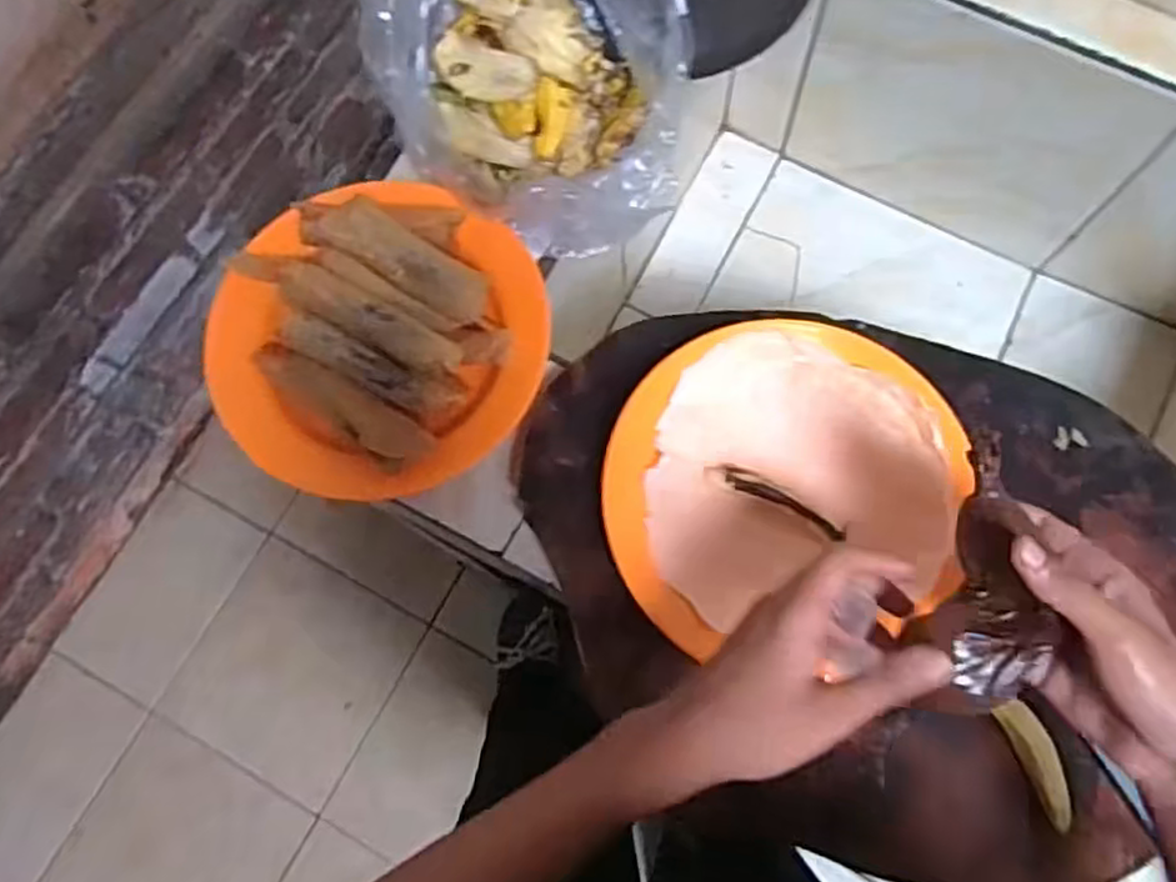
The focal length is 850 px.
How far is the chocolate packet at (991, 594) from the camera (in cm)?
37.2
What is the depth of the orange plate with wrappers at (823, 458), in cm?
49.6
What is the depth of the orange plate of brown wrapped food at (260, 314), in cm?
52.9
